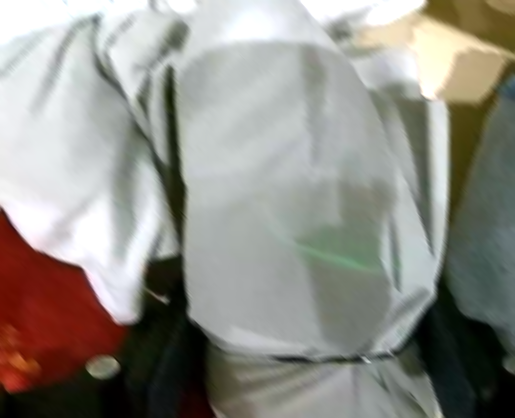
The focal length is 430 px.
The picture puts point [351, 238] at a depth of 86 millimeters.
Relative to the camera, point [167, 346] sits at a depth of 89 millimeters.
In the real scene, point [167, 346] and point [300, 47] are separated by 69 millimeters, point to point.
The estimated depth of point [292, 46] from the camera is 84 millimeters.
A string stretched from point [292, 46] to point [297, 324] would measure 58 millimeters.
